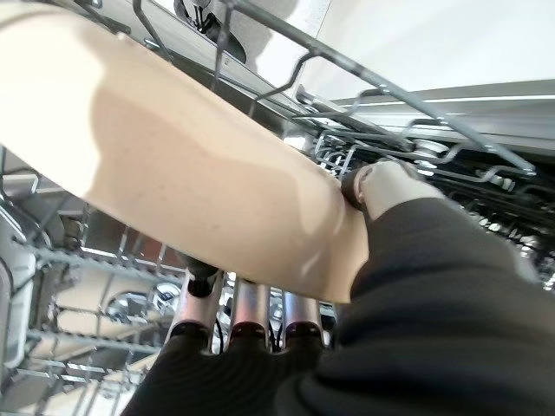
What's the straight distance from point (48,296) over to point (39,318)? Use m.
They're about 0.022 m apart.

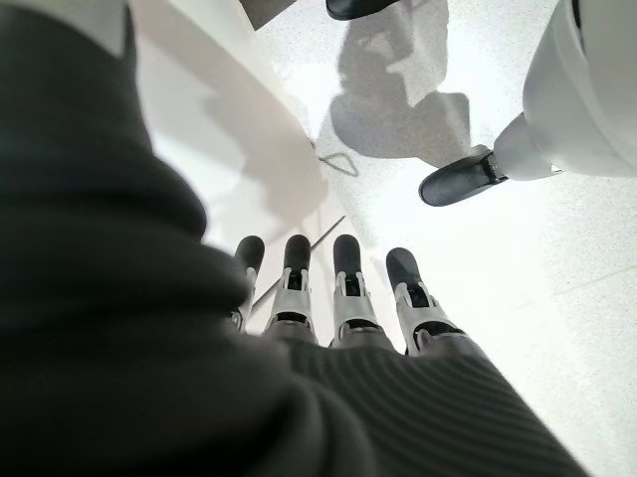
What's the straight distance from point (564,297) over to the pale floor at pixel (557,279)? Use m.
They're about 0.036 m apart.

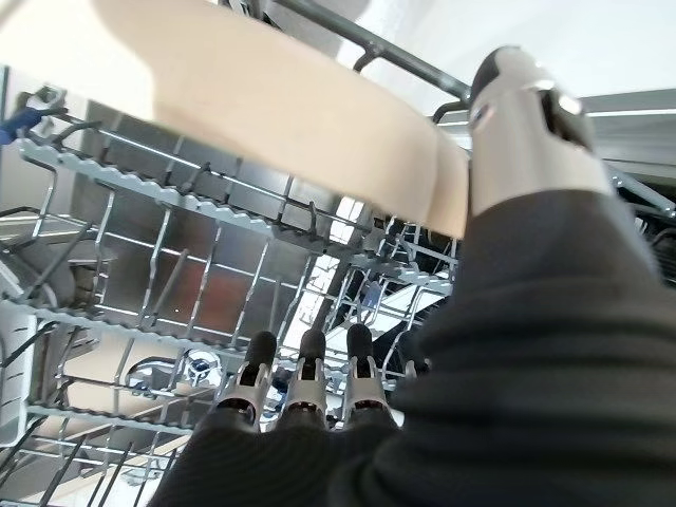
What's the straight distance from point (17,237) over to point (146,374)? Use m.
They're about 0.143 m apart.

